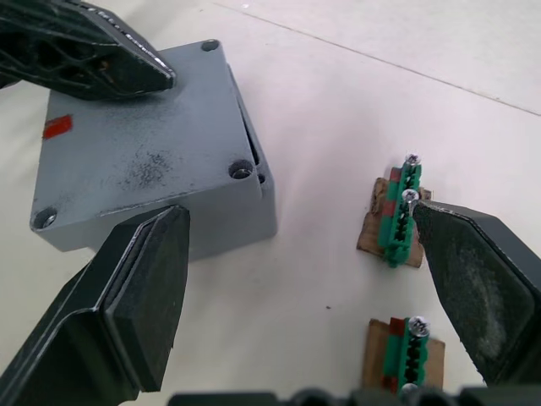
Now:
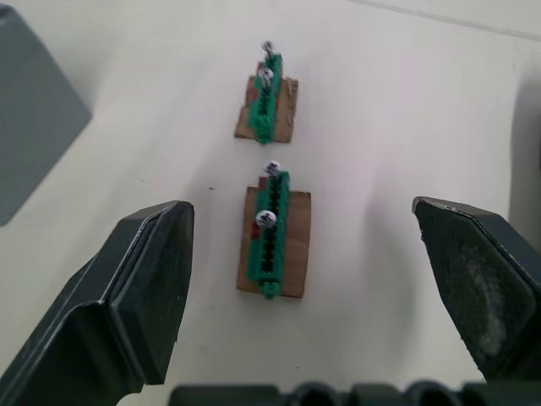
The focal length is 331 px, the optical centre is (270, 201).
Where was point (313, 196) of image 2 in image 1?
[443, 344]
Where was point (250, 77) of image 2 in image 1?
[378, 179]
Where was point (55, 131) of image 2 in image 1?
hidden
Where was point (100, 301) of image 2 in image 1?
on the gripper
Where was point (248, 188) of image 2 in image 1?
[372, 320]
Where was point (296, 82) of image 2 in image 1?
[429, 193]
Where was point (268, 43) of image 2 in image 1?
[413, 157]
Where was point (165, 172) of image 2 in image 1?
[279, 276]
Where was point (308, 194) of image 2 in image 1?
[443, 346]
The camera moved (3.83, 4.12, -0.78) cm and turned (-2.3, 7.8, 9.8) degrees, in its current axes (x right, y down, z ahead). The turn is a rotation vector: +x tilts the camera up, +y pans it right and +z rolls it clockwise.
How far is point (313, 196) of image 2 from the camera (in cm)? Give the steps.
Same point in image 1: (443, 344)
Lens distortion: small
Without the rotation = (443, 344) rotated by (2.3, -7.8, -9.8) degrees = (406, 295)
Disparity in y = 295 − 196 = 99 px
Pixels from centre = 295 − 201 = 94 px
Depth = (focal length × move down − pixels from centre × move ahead) / disparity = (331 × 4.12 − 94 × (-0.78)) / 99 = (1363.72 − (-73.32)) / 99 = 1437.04 / 99 = 14.5 cm
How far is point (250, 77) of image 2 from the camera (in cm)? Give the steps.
Same point in image 1: (378, 179)
Lens distortion: small
Without the rotation = (378, 179) rotated by (2.3, -7.8, -9.8) degrees = (324, 153)
Disparity in y = 153 − 77 = 76 px
Pixels from centre = 153 − 201 = -48 px
Depth = (focal length × move down − pixels from centre × move ahead) / disparity = (331 × 4.12 − (-48) × (-0.78)) / 76 = (1363.72 − 37.44) / 76 = 1326.28 / 76 = 17.5 cm
